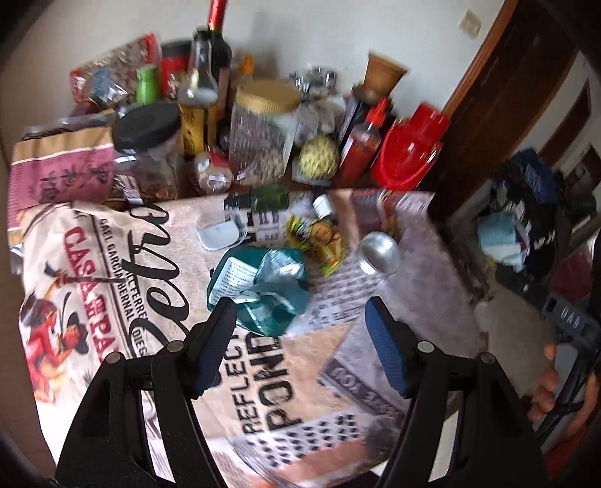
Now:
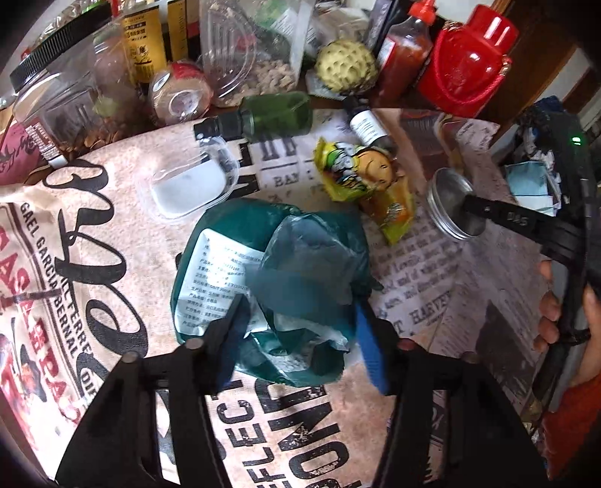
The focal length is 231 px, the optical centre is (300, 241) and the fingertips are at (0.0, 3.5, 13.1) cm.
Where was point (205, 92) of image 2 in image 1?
[229, 175]
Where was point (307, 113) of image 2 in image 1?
[286, 199]
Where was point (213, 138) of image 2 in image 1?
[233, 207]
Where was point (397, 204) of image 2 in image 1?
[330, 254]
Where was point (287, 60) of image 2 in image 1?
[280, 155]
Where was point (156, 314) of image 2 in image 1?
[196, 298]
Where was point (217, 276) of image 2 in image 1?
[233, 280]
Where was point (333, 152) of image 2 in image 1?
[297, 224]
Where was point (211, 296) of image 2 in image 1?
[229, 289]
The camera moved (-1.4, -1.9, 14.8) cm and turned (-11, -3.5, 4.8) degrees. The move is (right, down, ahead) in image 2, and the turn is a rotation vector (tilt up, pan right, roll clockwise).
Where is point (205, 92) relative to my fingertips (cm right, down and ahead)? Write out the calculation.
Match in image 1: (229, 175)
Lens distortion: too large to triangulate
Depth ~ 15.7 cm
Right of the camera ~ -8.3 cm
Down from the camera ~ -12.9 cm
From the fingertips = (right, down, depth) - fingertips = (-8.3, -12.9, 15.7) - (0.0, 3.5, 13.1) = (-8.3, -16.4, 2.6) cm
Between the fingers? no
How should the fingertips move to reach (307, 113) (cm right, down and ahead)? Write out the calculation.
Match in image 1: (286, 199)
Lens distortion: too large to triangulate
Depth ~ 16.7 cm
Right of the camera ~ 0.6 cm
Down from the camera ~ -10.4 cm
From the fingertips = (right, down, depth) - fingertips = (0.6, -10.4, 16.7) - (0.0, 3.5, 13.1) = (0.6, -13.9, 3.6) cm
Between the fingers? no
